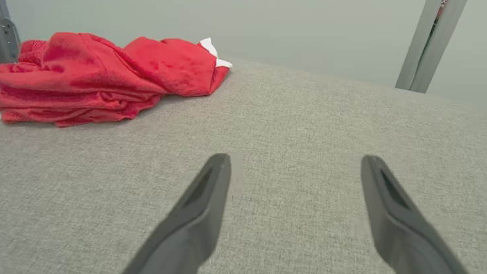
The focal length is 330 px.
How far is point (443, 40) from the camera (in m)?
0.70
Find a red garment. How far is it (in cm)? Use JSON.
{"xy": [80, 80], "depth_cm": 26.1}
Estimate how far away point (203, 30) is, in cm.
74.9
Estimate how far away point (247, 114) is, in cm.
32.7
